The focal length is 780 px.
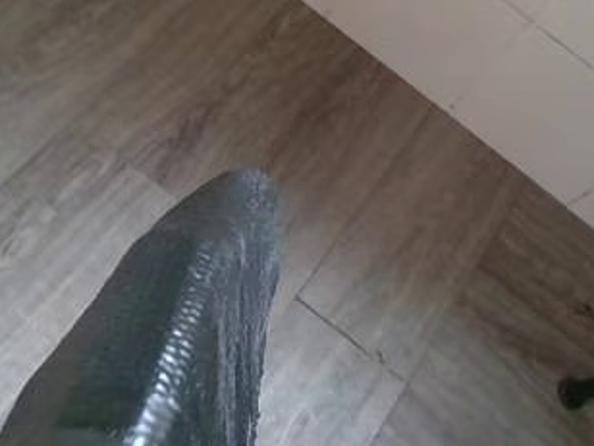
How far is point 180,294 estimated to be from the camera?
7.0 cm

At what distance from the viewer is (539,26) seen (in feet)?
2.526

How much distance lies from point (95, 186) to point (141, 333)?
788mm

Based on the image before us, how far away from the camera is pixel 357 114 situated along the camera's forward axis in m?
0.942

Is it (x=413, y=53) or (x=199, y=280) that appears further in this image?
(x=413, y=53)

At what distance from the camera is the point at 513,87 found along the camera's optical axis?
86.2cm

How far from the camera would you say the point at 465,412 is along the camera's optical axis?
84.6 cm

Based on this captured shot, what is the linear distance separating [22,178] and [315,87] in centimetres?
34.2

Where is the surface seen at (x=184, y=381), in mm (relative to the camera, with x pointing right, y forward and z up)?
(-9, 64, -12)

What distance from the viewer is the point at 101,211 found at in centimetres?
82.0

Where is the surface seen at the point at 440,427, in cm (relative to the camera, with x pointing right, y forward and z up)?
(15.1, 83.1, -21.3)

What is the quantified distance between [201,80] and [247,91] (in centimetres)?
5.4

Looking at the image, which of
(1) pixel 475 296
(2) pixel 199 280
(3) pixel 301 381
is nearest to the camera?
(2) pixel 199 280

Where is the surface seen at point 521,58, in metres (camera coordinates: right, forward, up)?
(0.245, 0.821, 0.178)

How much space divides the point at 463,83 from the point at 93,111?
42.1 centimetres

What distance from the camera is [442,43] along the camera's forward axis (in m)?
0.879

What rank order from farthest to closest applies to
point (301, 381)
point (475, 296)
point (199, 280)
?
point (475, 296), point (301, 381), point (199, 280)

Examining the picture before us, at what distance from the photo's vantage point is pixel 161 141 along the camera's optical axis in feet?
2.840

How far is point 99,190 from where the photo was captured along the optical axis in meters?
0.829

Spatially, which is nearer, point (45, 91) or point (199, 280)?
point (199, 280)

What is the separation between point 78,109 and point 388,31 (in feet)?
1.195

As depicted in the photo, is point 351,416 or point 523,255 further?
point 523,255

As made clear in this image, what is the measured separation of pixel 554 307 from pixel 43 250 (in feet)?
1.873
